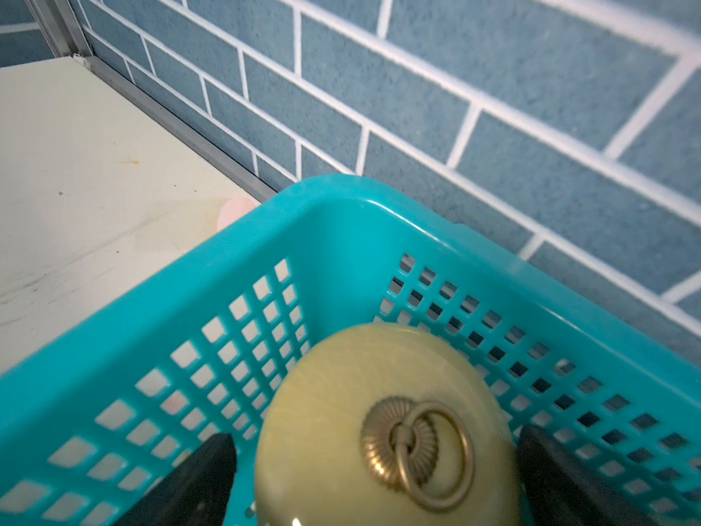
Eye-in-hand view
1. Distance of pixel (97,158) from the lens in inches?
About 10.9 inches
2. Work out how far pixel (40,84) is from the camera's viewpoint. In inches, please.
About 12.6 inches
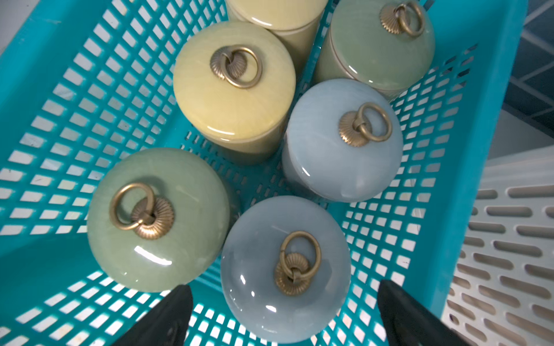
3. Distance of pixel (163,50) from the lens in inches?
About 6.5 inches
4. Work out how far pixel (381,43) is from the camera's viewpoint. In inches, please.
About 5.6 inches
